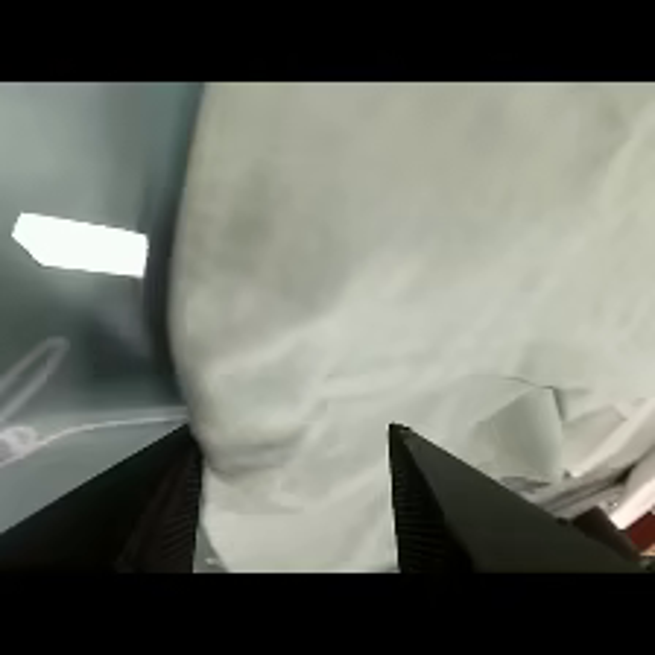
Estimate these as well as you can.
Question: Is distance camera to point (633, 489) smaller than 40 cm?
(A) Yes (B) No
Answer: (B)

